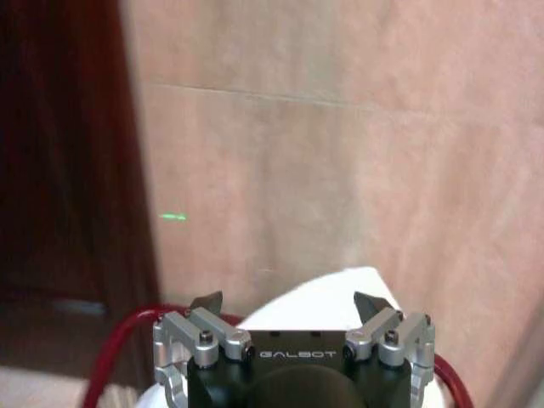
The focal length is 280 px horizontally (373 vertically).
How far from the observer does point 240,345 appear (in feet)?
0.410

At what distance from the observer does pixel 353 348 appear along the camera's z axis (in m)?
0.126
